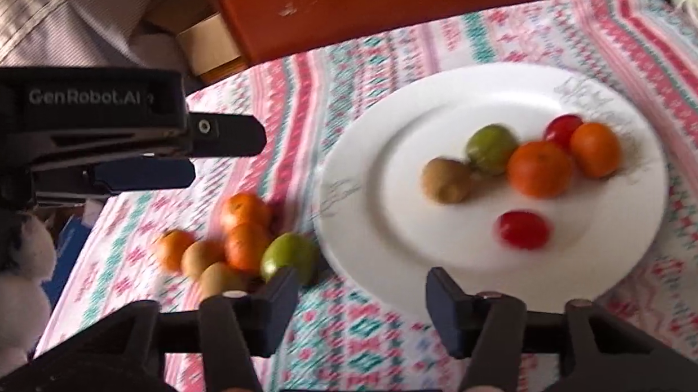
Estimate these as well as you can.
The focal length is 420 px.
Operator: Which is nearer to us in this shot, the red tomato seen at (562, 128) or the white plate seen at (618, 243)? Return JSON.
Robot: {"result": "white plate"}
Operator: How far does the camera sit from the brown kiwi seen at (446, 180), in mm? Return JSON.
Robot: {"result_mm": 217}
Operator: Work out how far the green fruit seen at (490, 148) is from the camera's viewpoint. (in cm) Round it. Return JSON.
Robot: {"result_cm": 22}
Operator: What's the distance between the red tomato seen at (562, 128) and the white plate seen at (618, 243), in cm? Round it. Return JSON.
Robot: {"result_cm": 8}
